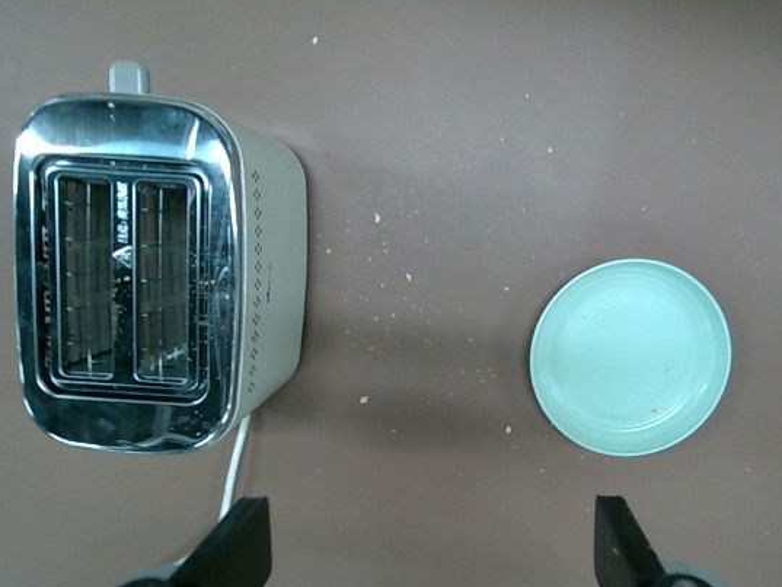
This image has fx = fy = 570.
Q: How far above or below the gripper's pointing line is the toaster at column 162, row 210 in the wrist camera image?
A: up 4.0 inches
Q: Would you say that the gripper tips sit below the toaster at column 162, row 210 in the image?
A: yes
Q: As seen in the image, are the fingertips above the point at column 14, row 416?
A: no
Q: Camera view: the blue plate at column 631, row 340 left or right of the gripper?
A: right
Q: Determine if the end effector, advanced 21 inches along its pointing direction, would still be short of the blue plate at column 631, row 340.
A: no
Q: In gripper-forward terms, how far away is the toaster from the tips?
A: 9.6 inches
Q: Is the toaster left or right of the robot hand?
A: left
